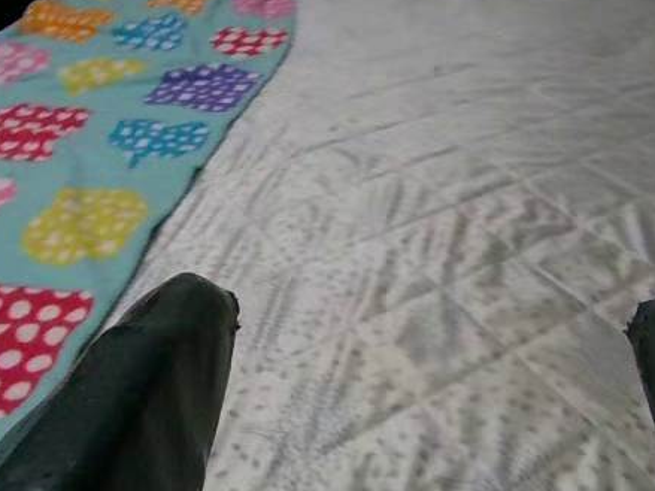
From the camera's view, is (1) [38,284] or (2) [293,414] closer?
(2) [293,414]

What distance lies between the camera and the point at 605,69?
898 mm

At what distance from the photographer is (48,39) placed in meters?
1.016

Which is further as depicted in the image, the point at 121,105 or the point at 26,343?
the point at 121,105

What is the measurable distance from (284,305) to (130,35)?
0.672 m

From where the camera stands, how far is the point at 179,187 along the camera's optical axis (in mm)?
698

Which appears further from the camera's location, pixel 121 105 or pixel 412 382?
pixel 121 105

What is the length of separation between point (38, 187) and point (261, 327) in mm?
348

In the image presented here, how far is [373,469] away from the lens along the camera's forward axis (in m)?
0.415

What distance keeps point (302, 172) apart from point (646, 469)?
47.0 centimetres

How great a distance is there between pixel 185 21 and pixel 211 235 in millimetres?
570

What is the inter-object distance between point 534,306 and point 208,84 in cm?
58.1

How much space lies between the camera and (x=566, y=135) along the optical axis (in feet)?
2.479

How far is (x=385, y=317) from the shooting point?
1.727 ft

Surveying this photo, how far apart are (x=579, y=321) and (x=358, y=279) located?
202mm

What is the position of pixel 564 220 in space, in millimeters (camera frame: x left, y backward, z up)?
(-249, -620, 27)

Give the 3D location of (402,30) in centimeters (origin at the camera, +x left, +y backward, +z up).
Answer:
(-12.7, -103.6, 36.0)

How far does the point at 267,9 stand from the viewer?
110.0 cm

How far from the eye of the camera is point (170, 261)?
0.602 m

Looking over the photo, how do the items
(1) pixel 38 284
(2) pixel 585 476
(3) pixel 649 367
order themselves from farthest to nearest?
(1) pixel 38 284 > (2) pixel 585 476 > (3) pixel 649 367

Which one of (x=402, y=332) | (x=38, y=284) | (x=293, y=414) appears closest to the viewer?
(x=293, y=414)

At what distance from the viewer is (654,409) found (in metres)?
0.094

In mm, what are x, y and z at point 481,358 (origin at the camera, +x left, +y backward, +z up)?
(-126, -484, -93)
